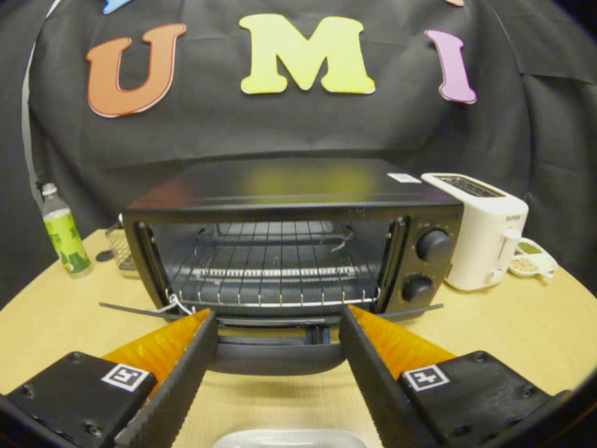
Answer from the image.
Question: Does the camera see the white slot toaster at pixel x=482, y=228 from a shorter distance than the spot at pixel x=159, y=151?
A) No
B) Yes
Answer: B

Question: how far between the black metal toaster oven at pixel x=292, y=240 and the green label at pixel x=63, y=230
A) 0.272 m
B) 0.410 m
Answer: B

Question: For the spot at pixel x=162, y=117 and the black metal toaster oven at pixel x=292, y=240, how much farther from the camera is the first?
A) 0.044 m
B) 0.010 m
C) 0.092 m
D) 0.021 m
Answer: C

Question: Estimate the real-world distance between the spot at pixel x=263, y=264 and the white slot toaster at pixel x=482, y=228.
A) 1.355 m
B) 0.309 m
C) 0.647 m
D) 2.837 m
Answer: B

